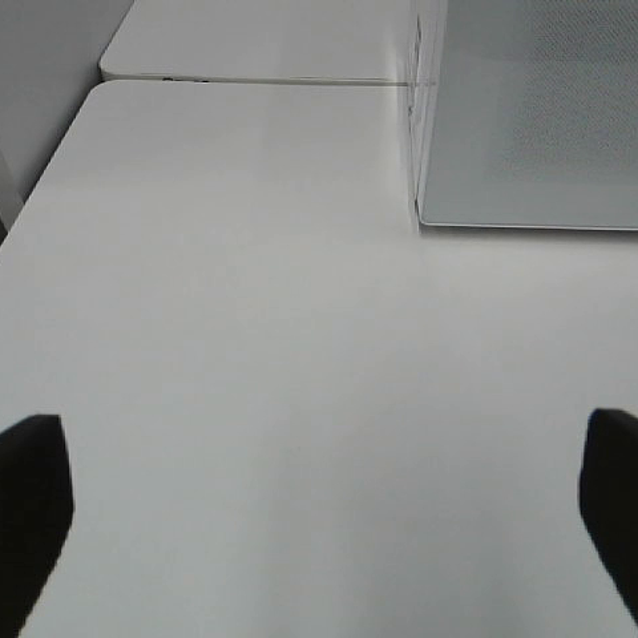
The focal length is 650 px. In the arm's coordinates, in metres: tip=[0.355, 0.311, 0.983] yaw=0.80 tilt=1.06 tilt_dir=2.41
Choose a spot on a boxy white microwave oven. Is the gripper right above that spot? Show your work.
Boxy white microwave oven: pixel (600, 121)
Going straight down, the gripper lands: below the image
Offset right in the image ≈ 0.168 m
Offset up in the image ≈ 0.302 m
Image right, in the arm's axes = (cos(yaw), sin(yaw)) = (cos(0.80), sin(0.80)) = (0.697, 0.717)
Image up, in the arm's axes = (-sin(yaw), cos(yaw)) = (-0.717, 0.697)
Move = offset right × image right + offset up × image up = 0.168 × (0.697, 0.717) + 0.302 × (-0.717, 0.697) = (-0.099, 0.331) m
Goal = tip + move = (0.355, 0.311) + (-0.099, 0.331) = (0.256, 0.642) m
Length of the move = √((-0.099)² + 0.331²) = 0.345 m
Lined up (within 0.02 m)? 0.345 ≥ 0.02, so no
